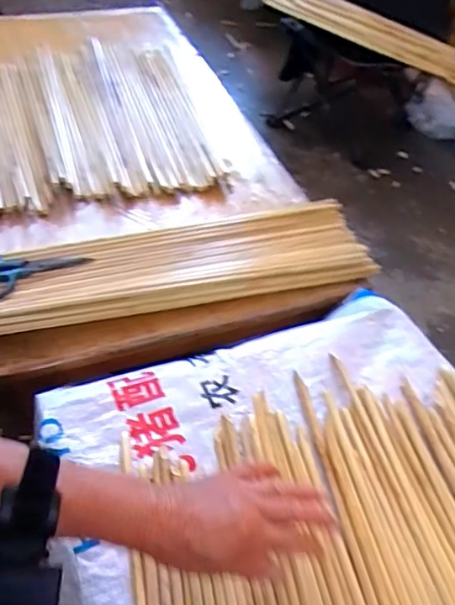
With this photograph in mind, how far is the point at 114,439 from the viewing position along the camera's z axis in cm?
51.1

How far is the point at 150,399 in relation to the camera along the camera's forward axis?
0.55m

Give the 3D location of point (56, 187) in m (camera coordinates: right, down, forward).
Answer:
(-0.255, -0.165, 0.815)

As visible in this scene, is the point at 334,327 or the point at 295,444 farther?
the point at 334,327

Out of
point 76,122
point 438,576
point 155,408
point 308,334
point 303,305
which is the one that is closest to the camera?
point 438,576

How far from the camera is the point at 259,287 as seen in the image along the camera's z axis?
73.0 cm

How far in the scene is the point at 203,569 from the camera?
354mm

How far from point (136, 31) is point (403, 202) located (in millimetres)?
692

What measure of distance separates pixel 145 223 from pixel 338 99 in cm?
79.3

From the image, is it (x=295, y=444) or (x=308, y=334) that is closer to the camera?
(x=295, y=444)

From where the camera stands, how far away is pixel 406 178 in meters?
1.32

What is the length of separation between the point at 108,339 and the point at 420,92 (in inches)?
42.17

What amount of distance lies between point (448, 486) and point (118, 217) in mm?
583

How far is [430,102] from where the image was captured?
4.526ft

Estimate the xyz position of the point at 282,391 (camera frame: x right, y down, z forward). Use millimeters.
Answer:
(58, 97, 567)

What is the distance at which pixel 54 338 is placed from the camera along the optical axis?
0.64 metres

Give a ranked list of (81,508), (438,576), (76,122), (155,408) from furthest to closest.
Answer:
(76,122)
(155,408)
(438,576)
(81,508)

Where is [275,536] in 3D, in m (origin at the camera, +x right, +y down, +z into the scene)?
(0.035, 0.171, 0.370)

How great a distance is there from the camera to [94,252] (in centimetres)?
73.3

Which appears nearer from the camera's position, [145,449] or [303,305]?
[145,449]

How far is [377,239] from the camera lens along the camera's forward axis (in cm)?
118.0

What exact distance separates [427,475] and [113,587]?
1.021 feet
